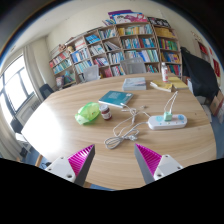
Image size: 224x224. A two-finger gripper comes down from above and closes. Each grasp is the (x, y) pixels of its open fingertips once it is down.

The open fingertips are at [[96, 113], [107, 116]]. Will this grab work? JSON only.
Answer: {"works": false, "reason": "slips"}

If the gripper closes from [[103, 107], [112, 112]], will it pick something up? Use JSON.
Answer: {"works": true}

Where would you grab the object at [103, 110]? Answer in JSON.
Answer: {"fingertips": [[99, 113], [111, 109]]}

